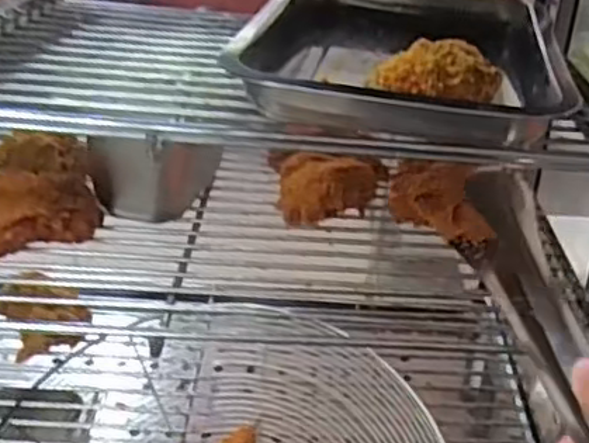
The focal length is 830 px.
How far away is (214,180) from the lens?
2.356 ft

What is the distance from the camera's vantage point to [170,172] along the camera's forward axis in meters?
0.598

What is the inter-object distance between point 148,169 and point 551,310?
299 millimetres

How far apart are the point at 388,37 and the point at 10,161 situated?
306mm

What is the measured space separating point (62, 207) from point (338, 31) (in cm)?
25.7

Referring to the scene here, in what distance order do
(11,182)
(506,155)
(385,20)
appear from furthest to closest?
(385,20), (11,182), (506,155)

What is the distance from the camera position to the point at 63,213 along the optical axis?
56.8 centimetres

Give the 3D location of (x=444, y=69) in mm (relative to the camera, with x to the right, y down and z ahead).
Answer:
(94, -95, 511)

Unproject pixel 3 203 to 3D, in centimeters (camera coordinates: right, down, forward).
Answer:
(-19.2, -1.2, 56.9)

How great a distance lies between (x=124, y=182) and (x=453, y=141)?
251 mm

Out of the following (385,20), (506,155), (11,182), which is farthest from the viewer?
(385,20)

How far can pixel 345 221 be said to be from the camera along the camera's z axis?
64.6cm

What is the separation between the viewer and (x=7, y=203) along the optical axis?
1.867ft

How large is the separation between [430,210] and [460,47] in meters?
0.111

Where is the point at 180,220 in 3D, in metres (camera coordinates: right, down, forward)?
(-0.085, -0.001, 0.632)

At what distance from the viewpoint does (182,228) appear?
2.058ft

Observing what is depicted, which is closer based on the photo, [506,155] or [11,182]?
[506,155]

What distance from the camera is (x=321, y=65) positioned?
0.588 metres

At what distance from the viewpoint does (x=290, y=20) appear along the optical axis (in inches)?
26.28

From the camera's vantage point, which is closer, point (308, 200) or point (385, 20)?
point (308, 200)

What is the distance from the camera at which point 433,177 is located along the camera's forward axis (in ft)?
1.844

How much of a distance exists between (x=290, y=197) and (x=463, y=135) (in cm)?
17.8
